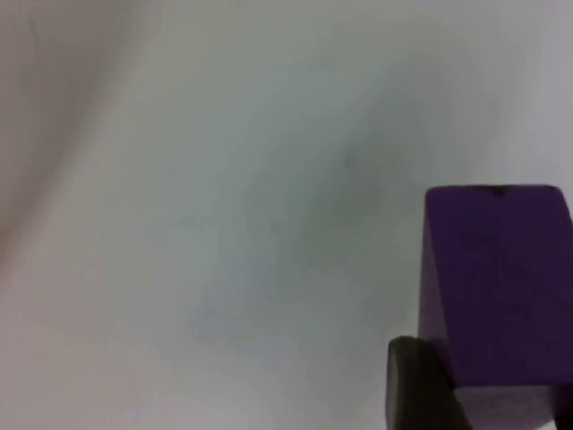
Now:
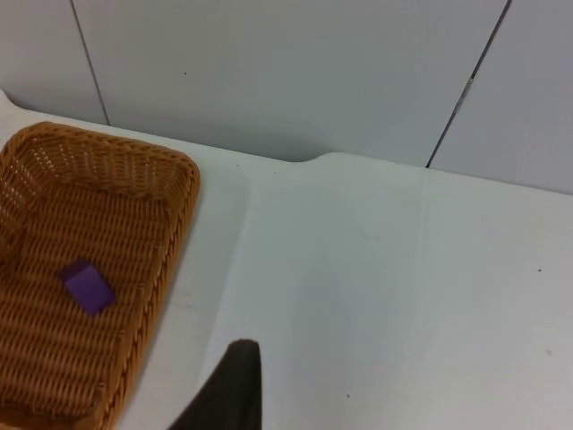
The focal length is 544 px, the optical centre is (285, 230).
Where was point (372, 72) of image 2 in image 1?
out of view
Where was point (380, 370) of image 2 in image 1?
out of view
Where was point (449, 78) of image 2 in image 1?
out of view
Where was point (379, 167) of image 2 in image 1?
out of view
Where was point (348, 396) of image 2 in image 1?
out of view
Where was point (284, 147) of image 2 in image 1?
out of view
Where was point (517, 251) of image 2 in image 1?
out of view
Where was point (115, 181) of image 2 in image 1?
out of view
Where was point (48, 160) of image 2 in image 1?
out of view
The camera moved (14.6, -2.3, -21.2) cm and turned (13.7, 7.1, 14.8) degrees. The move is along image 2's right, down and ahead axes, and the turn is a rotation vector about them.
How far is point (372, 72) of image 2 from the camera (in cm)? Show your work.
Match in image 1: out of view, so can't triangulate
Depth ≈ 54.9 cm
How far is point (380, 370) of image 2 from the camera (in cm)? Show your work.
Match in image 1: out of view, so can't triangulate
Depth ≈ 52.8 cm
